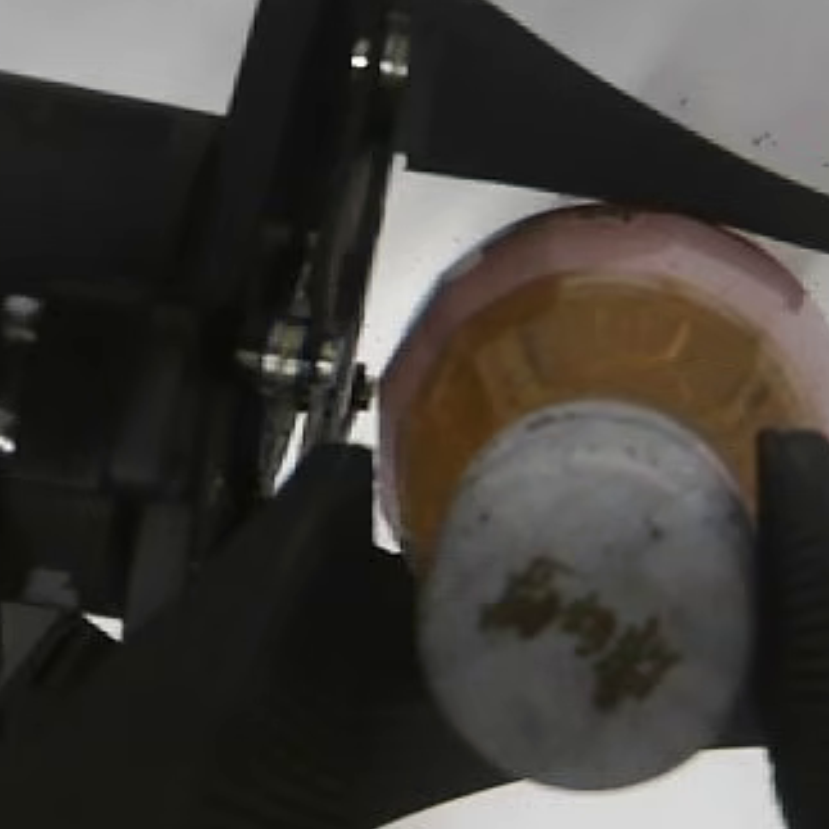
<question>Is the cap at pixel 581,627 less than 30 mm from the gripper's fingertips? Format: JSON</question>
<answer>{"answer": true}</answer>
